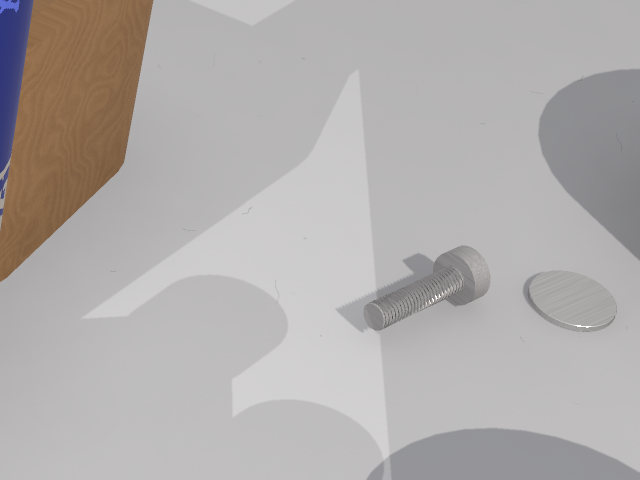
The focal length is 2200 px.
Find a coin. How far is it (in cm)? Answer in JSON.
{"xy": [572, 301], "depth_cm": 61.1}
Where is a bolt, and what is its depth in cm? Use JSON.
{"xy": [446, 281], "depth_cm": 59.2}
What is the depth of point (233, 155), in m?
0.64
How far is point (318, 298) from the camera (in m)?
0.59
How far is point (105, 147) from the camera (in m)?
0.60
